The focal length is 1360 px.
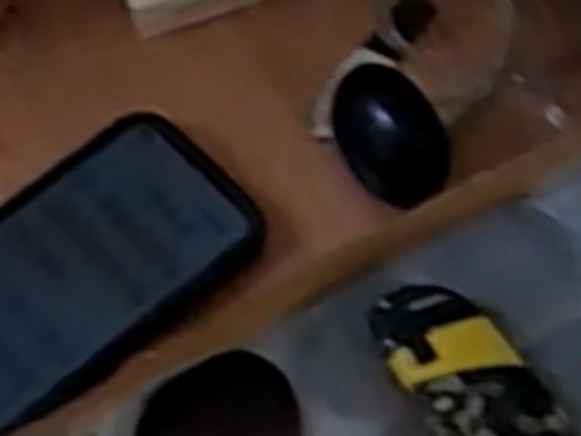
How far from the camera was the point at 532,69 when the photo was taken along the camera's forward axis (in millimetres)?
578

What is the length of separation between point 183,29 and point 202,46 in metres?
0.011

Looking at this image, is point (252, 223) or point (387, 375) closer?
point (387, 375)

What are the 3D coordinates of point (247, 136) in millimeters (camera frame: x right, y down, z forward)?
(-18, -34, 577)

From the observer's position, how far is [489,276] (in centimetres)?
48.9

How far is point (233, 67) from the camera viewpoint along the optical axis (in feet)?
1.961

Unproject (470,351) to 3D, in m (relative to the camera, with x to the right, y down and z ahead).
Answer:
(0.061, 0.045, 0.458)

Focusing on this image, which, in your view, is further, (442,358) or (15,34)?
(15,34)

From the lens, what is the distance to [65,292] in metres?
0.530

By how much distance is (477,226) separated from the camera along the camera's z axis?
500 millimetres

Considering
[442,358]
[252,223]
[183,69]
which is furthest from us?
[183,69]

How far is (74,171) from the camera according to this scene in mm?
549

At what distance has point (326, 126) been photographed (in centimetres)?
56.5

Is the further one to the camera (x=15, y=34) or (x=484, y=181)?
(x=15, y=34)

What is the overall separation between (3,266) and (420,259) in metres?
0.163

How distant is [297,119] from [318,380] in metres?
0.139

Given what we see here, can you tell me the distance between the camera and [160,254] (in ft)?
1.746

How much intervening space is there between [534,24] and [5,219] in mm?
238

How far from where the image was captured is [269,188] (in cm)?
56.1

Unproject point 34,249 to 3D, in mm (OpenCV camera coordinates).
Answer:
(-99, 13, 537)

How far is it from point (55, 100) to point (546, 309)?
0.238 meters

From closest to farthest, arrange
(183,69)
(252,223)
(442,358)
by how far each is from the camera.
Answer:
(442,358) < (252,223) < (183,69)
